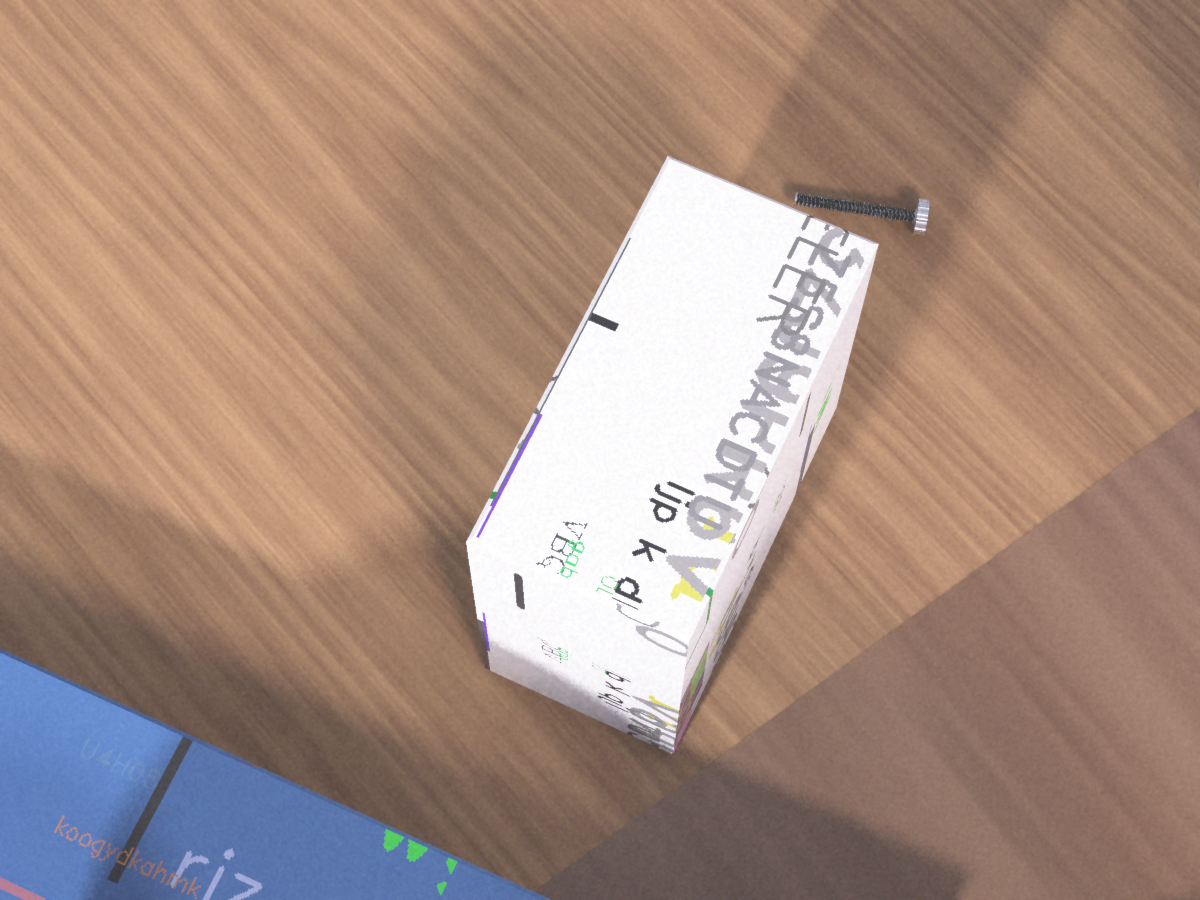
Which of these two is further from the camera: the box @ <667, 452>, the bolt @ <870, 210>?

the bolt

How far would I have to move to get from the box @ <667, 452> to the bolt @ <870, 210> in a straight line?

110 mm

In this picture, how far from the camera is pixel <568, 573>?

355 mm

